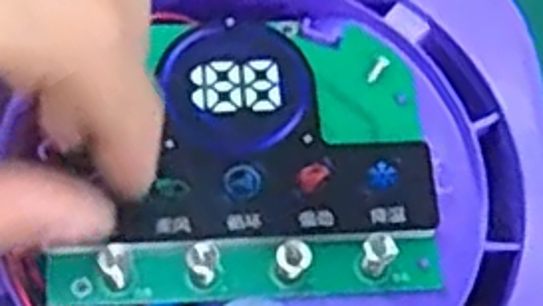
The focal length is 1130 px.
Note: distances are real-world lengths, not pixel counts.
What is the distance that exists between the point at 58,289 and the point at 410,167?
0.261ft

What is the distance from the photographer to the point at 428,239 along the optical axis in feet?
0.793

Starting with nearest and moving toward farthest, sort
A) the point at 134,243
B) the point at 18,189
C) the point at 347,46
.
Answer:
the point at 18,189, the point at 134,243, the point at 347,46

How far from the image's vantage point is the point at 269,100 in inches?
9.89

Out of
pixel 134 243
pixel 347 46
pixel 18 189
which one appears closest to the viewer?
pixel 18 189

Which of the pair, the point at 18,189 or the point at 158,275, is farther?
the point at 158,275

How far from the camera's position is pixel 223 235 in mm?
236

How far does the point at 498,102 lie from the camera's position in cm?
26.2

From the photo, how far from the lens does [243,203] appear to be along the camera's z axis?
0.239 meters

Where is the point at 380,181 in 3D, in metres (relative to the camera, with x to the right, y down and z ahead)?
(0.023, 0.006, 0.243)

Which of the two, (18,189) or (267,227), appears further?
(267,227)

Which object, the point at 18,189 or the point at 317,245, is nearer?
the point at 18,189

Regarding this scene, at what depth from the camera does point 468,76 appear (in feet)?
0.870

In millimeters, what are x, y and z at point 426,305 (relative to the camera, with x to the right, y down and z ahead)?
(33, 32, 237)

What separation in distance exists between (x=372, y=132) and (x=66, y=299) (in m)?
0.076

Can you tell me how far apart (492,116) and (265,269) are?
0.065 metres

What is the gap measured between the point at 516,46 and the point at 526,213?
1.59 inches

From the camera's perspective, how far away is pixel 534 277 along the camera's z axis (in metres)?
0.241

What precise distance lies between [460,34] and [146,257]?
9.3 centimetres

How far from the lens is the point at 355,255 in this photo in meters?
0.240

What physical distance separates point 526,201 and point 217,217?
0.069 m

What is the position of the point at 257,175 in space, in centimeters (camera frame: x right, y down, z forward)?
(-0.3, 0.5, 24.2)

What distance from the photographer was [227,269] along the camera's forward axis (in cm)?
23.6
